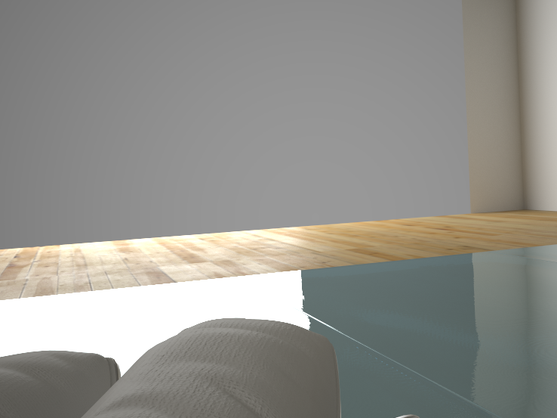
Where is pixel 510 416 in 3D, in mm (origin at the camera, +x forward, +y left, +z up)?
(1270, -444, -397)

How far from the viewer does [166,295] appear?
9.37 feet

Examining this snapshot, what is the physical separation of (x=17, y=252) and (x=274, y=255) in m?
2.15

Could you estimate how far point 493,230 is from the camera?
4.81m

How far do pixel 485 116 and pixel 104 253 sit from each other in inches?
160

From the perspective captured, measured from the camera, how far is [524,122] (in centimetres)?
677

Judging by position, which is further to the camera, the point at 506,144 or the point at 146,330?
the point at 506,144

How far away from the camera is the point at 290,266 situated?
3.53 m

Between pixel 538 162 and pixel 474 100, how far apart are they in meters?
0.90

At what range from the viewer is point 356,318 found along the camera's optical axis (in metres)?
2.20

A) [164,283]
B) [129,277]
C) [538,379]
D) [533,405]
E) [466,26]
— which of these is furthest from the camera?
[466,26]

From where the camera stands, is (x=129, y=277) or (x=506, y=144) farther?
(x=506, y=144)

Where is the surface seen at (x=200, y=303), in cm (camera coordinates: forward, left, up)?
(262, 30, -36)

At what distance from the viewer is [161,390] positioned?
294 millimetres

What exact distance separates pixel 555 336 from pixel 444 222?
4.00 meters

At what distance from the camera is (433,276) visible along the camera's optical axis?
9.69ft

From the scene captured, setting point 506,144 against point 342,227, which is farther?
point 506,144

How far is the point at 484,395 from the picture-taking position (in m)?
1.39

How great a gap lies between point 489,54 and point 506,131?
2.67 ft

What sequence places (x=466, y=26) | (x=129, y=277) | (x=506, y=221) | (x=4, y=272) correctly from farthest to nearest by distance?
1. (x=466, y=26)
2. (x=506, y=221)
3. (x=4, y=272)
4. (x=129, y=277)

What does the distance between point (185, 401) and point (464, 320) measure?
6.31ft

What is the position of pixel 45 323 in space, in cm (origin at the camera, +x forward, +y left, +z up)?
(242, 82, -40)

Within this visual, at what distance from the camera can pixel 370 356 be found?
1.74m
